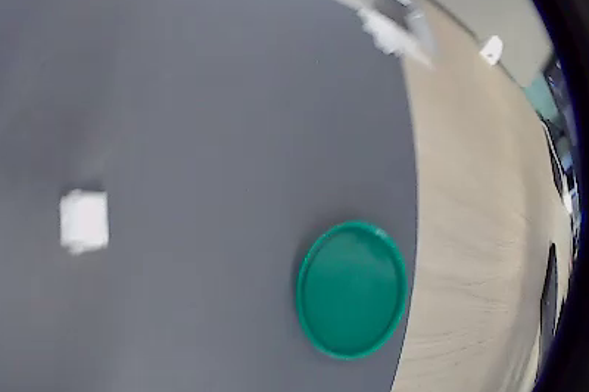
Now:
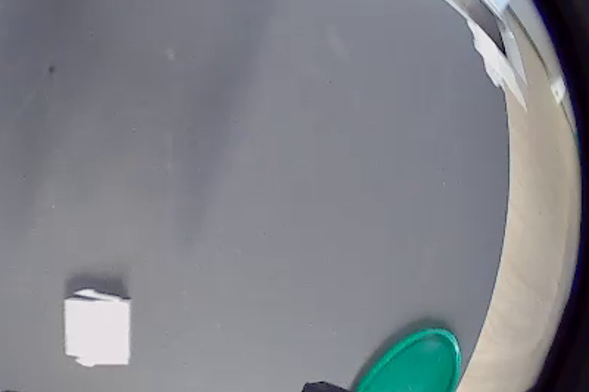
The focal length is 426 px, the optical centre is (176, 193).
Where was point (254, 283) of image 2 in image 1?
[192, 184]
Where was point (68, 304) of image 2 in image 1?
[62, 202]
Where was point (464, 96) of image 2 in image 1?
[349, 62]
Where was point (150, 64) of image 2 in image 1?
[109, 58]
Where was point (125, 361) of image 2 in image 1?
[105, 244]
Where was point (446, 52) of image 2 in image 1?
[331, 34]
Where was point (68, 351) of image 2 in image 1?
[62, 240]
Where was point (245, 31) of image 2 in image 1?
[169, 35]
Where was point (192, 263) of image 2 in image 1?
[146, 172]
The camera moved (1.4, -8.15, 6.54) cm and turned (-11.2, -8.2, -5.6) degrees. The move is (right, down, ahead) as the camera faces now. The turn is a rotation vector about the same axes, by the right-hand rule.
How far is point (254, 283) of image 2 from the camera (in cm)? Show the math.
Same point in image 1: (192, 184)
Lens distortion: small
Without the rotation = (192, 184) rotated by (11.2, 8.2, 5.6) degrees = (260, 103)
Parallax in y = 103 - 283 = -180 px
Pixels from centre = 103 - 193 = -90 px
Depth = (focal length * move down - pixels from centre * move ahead) / parallax = (426 * (-8.15) - (-90) * 6.54) / (-180) = (-3471.9 - (-588.6)) / (-180) = -2883.3 / (-180) = 16.0 cm
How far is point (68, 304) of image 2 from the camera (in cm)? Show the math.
Same point in image 1: (62, 202)
Lens distortion: too large to triangulate
Depth: about 14.7 cm
